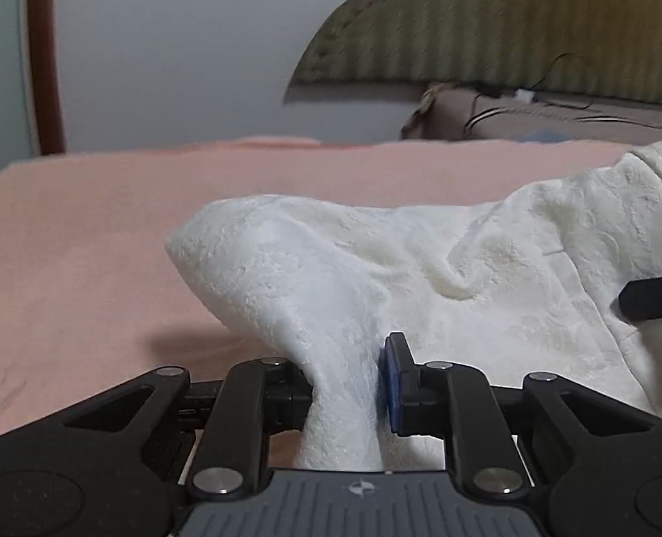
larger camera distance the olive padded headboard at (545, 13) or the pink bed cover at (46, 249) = The olive padded headboard
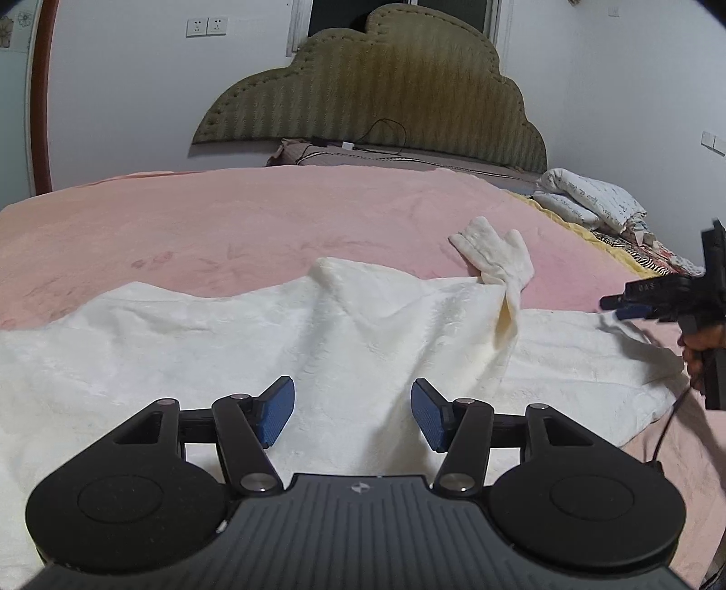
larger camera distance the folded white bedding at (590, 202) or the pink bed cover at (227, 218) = The folded white bedding
